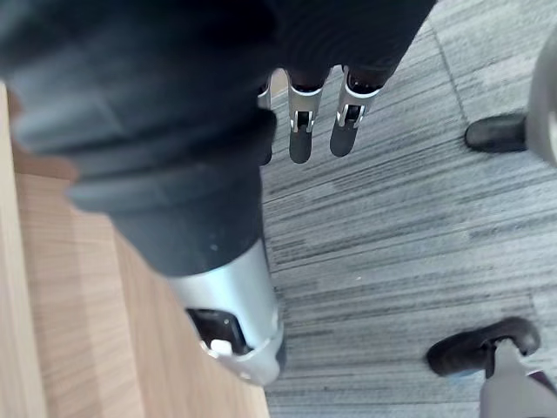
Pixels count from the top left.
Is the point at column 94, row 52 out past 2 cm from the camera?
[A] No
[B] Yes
[B] Yes
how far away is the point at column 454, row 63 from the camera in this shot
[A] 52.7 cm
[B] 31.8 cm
[A] 52.7 cm
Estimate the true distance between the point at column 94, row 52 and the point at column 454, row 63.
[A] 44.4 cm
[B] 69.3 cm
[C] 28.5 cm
[B] 69.3 cm
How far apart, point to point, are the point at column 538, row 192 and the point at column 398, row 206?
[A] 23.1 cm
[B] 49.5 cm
[A] 23.1 cm
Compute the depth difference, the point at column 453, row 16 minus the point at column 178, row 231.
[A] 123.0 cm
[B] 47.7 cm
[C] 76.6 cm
[B] 47.7 cm
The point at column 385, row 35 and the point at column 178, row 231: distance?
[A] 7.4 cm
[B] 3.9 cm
[A] 7.4 cm
